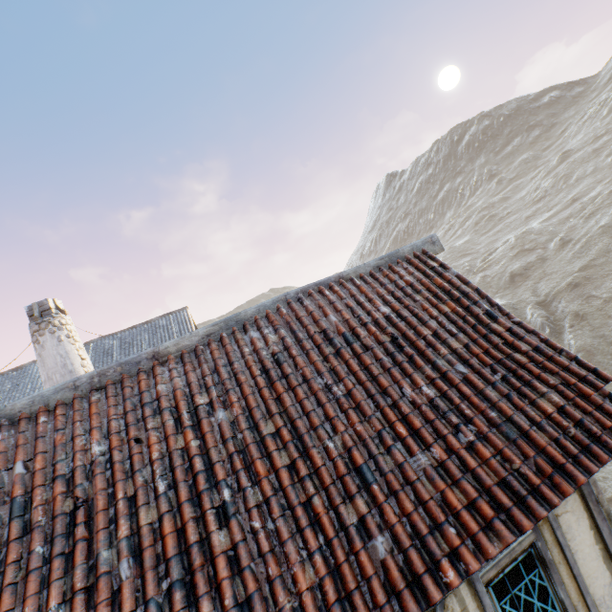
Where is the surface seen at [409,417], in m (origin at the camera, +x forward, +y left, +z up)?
(3.65, -1.24, -1.33)

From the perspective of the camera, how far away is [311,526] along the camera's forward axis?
117 inches

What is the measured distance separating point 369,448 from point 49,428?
3953mm

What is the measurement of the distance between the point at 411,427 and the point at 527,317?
29109mm

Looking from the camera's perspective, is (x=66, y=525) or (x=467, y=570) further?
(x=66, y=525)

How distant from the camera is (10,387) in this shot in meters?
13.6

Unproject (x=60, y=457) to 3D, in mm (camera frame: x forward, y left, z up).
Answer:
(3555, 2849, -1761)

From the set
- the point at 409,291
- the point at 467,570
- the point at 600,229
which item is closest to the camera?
the point at 467,570

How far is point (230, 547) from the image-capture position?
9.55ft

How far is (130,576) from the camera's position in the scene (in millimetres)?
2795

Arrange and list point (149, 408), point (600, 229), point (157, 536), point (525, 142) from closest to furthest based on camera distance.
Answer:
point (157, 536) < point (149, 408) < point (600, 229) < point (525, 142)

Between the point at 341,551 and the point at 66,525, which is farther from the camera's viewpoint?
the point at 66,525

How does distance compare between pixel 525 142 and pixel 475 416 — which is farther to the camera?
pixel 525 142

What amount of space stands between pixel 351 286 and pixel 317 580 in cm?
388

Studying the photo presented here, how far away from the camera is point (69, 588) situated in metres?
2.79

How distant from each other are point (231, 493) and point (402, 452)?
6.21ft

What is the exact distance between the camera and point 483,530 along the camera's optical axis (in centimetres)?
287

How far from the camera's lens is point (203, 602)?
2.61m

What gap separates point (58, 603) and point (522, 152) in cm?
9322

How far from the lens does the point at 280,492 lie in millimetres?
3211

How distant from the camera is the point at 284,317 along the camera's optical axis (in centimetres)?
484

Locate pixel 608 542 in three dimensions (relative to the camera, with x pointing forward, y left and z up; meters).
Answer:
(3.54, -3.50, -2.74)

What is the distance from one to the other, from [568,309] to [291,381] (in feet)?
95.4
